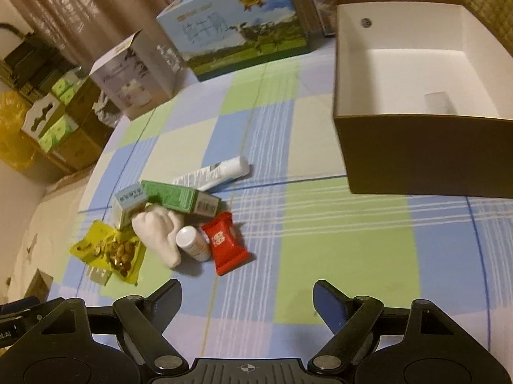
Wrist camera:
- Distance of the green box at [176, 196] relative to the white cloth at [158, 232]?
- About 5.2 cm, straight-line.
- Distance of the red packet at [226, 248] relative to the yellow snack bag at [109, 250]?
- About 18.3 cm, straight-line.
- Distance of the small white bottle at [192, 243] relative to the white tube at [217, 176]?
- About 11.1 cm, straight-line.
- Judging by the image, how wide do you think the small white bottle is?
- Around 2.9 cm across.
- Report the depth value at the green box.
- 33.0 cm or so.
